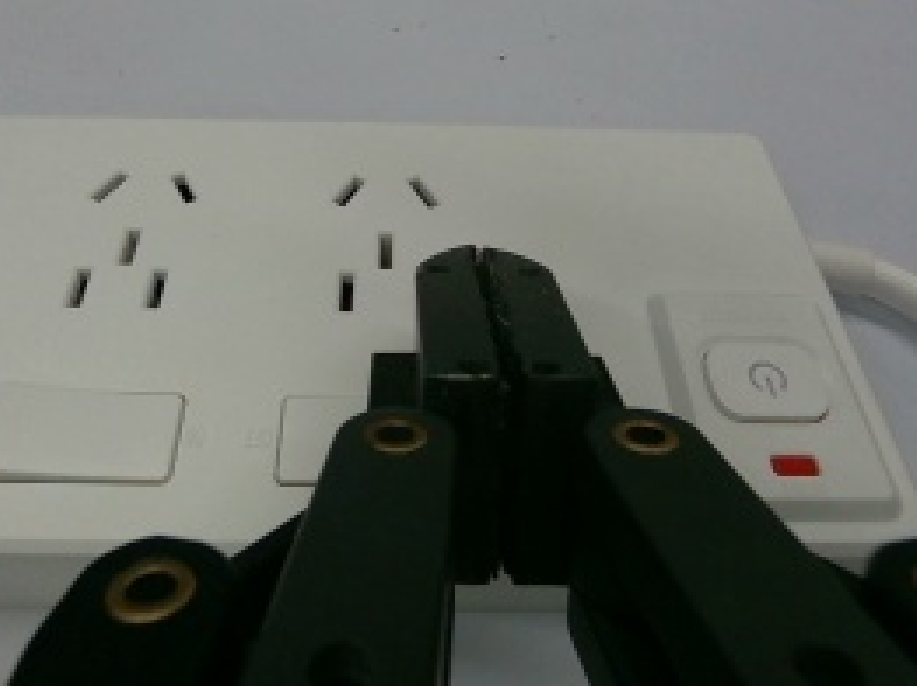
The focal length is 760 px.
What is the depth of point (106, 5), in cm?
21.8
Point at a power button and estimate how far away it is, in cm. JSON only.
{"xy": [764, 379], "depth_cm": 11.4}
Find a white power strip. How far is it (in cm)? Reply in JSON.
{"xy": [33, 327], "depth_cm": 11.9}
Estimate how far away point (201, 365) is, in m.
0.115
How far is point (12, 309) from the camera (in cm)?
12.1
